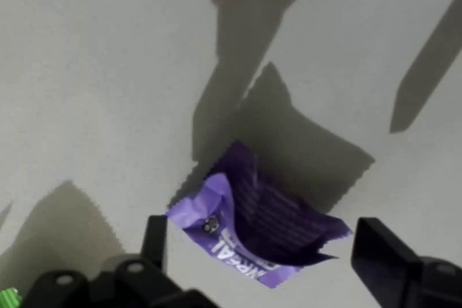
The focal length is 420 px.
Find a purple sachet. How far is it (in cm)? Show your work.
Location: (256, 227)
Opposite edges: (204, 182), (311, 264)
Size in the image = √((311 - 204)² + (264 - 182)²) = 135 px
Physical size ≈ 5.5 cm
Depth = focal length · physical size / size in the image = 420 · 5.5 / 135 = 17.1 cm
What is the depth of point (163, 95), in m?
0.16
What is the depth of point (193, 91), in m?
0.17
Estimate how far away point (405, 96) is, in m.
0.17
